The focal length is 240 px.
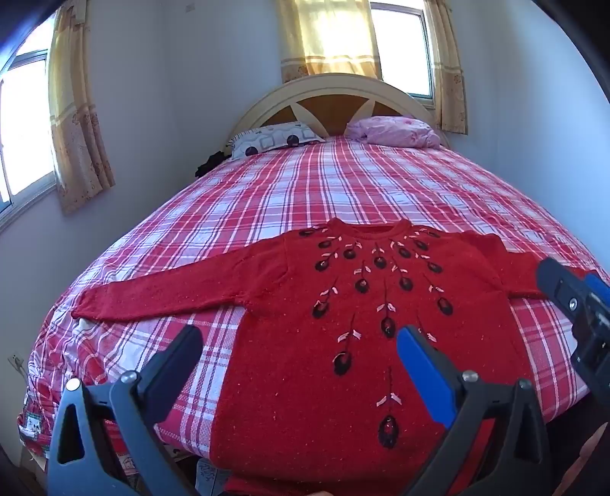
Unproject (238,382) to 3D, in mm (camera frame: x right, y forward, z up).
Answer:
(-61, 209, -124)

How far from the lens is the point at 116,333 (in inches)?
10.78

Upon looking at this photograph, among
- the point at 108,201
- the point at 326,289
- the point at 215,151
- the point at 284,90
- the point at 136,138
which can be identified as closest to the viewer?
the point at 326,289

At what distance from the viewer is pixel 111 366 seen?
8.70 inches

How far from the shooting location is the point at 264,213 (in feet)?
1.798

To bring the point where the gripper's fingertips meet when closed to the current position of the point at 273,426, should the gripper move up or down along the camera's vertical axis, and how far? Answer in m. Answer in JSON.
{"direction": "down", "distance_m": 0.114}

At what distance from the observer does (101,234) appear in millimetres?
1048

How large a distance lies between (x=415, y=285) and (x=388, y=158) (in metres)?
0.825

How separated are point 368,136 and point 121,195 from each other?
5.353 ft

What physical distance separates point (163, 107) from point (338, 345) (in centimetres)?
222.7

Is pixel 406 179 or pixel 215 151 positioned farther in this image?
pixel 215 151

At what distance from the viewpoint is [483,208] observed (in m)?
0.473

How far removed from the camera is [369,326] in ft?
0.823

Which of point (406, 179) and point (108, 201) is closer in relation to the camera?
point (406, 179)

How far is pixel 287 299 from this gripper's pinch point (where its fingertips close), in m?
0.171

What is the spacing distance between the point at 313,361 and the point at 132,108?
195.2cm

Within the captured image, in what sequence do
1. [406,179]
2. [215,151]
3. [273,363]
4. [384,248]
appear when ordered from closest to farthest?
[273,363] → [384,248] → [406,179] → [215,151]

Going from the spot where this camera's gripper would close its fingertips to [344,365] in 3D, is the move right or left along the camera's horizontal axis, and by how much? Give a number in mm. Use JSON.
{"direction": "right", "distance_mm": 47}

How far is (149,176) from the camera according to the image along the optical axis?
56.74 inches

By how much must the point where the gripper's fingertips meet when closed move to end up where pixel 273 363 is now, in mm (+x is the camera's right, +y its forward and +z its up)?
(-25, 95, -73)

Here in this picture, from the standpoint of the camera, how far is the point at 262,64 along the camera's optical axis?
1.364 meters

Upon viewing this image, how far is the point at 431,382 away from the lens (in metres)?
0.070

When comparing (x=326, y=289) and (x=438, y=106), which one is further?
(x=438, y=106)

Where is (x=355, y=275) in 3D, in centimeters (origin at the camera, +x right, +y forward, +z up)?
(8.2, 32.8, -2.3)

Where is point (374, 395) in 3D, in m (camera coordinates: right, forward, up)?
(0.072, 0.184, -0.127)

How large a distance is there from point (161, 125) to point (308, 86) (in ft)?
4.107

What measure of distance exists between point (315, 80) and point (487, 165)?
5.535 ft
